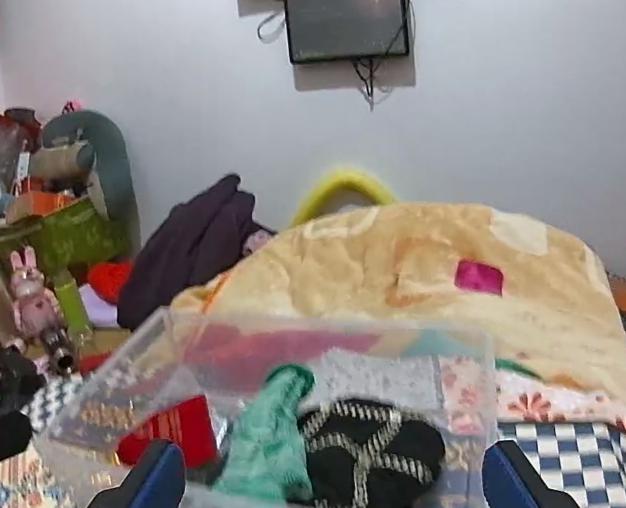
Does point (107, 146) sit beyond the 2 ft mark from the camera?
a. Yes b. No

a. Yes

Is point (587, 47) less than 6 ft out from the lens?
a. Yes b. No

a. Yes

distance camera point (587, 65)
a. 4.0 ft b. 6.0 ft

a. 4.0 ft

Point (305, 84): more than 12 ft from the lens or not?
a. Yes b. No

b. No

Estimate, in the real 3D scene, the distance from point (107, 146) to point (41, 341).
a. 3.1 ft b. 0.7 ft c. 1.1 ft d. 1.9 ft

a. 3.1 ft

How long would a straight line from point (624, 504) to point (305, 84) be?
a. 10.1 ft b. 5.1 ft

b. 5.1 ft

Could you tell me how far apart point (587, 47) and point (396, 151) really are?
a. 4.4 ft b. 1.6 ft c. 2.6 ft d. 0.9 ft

c. 2.6 ft

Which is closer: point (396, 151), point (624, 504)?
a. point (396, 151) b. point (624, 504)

b. point (624, 504)

